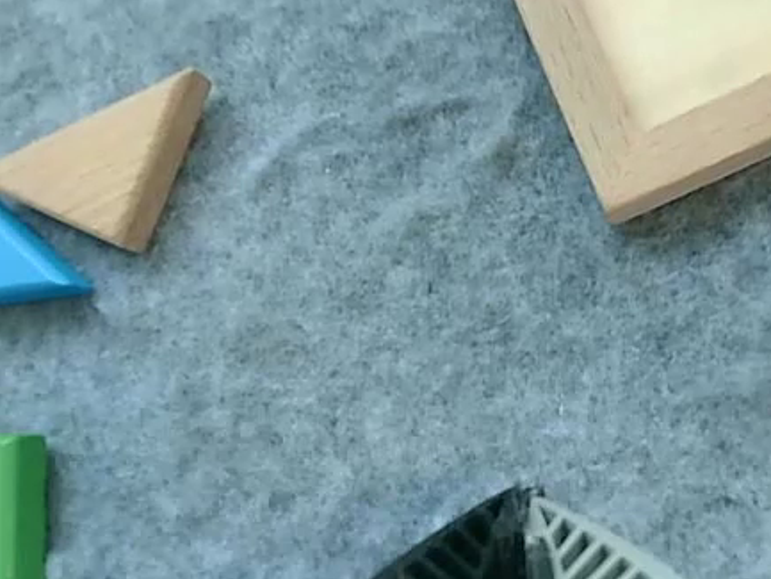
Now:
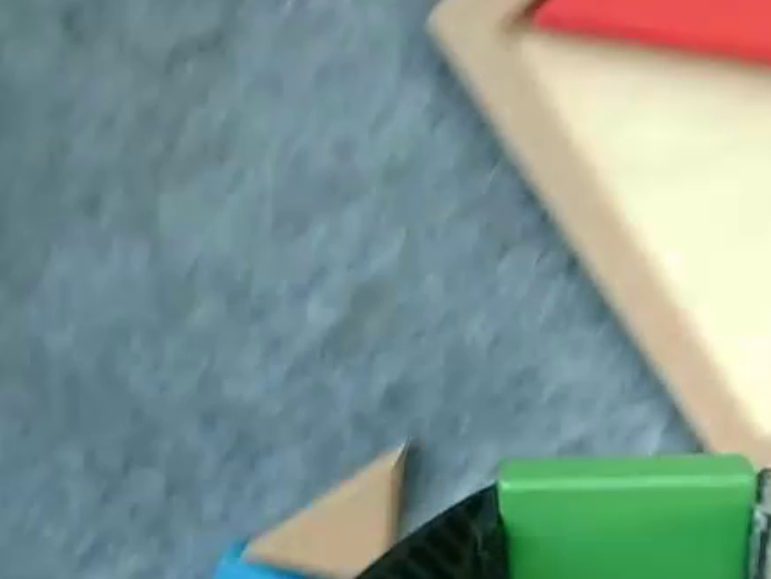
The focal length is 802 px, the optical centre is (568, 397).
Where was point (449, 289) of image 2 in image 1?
out of view
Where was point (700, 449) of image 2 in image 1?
[560, 148]
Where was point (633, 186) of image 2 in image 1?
out of view
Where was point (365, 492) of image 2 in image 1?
[132, 114]
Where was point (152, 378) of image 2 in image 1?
out of view
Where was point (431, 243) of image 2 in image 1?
out of view
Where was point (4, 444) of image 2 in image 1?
out of view
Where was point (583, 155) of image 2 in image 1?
out of view
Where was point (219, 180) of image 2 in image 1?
out of view
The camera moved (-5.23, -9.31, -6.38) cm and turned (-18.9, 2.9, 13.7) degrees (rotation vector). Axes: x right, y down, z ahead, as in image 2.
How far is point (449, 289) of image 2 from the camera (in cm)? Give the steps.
Same point in image 1: out of view, so can't triangulate
Estimated depth ~ 17.4 cm
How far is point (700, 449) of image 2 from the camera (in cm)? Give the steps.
Same point in image 1: (560, 148)
Lens distortion: small
With the camera's turn undone = (560, 148) rotated by (18.9, -2.9, -13.7) degrees = (409, -171)
Disparity in y = -171 - 449 = -620 px
Pixels from centre = -171 - 397 = -568 px
Depth = (focal length * move down - pixels from centre * move ahead) / disparity = (802 * (-9.31) - (-568) * (-6.38)) / (-620) = (-7466.62 - 3623.84) / (-620) = -11090.46 / (-620) = 17.9 cm
